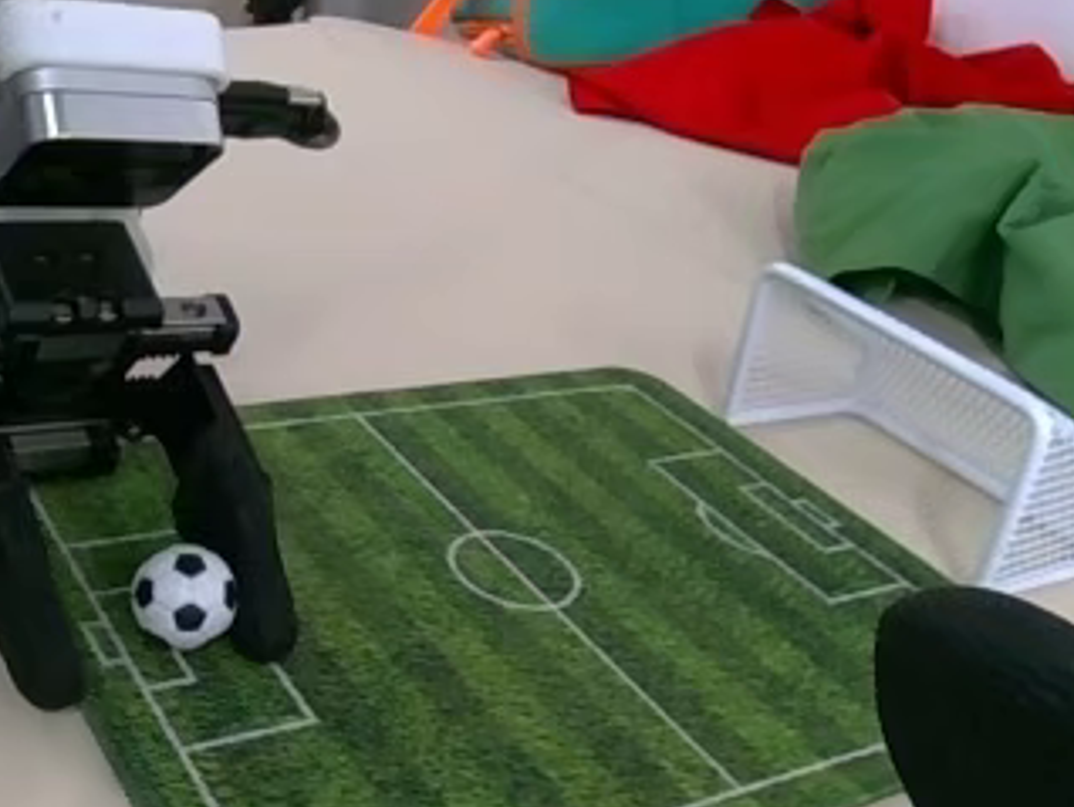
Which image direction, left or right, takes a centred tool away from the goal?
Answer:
left
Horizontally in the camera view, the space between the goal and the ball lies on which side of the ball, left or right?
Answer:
right
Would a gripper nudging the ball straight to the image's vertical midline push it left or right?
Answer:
right
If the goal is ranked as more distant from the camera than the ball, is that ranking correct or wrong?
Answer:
correct
